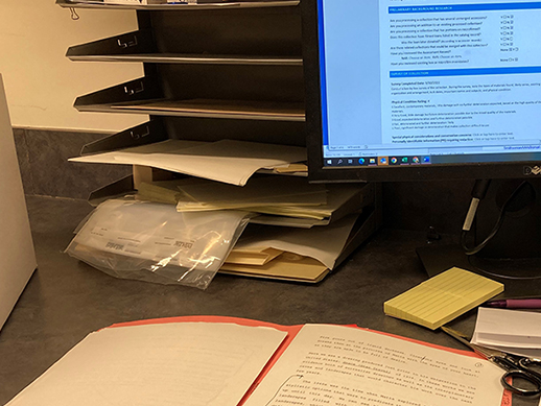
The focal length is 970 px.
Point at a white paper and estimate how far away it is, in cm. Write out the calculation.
Position in the image: (205, 157)
Edges: (69, 159), (305, 159)
Span in the image = 305 − 69 = 236 px
Real span ≈ 25.5 cm
Distance = focal length × real span / span in the image = 970 × 25.5 / 236 = 104.8 cm
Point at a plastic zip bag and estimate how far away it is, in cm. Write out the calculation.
Position in the image: (156, 241)
Edges: (72, 239), (233, 243)
Span in the image = √((233 − 72)² + (243 − 239)²) = 161 px
Real span ≈ 17.1 cm
Distance = focal length × real span / span in the image = 970 × 17.1 / 161 = 103.0 cm
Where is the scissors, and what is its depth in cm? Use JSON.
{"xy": [519, 368], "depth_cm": 81.3}
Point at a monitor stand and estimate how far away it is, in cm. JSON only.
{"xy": [527, 248], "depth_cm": 102.7}
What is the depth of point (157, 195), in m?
1.07
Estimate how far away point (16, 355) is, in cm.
87.7
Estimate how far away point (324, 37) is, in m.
0.93
